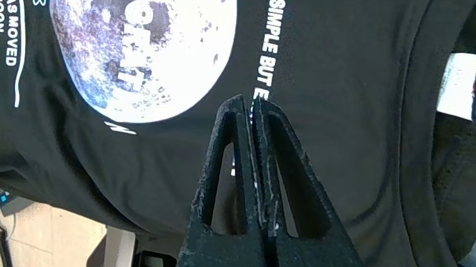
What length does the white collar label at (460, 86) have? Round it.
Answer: Approx. 3 centimetres
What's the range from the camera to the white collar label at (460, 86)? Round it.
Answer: Approx. 17 centimetres
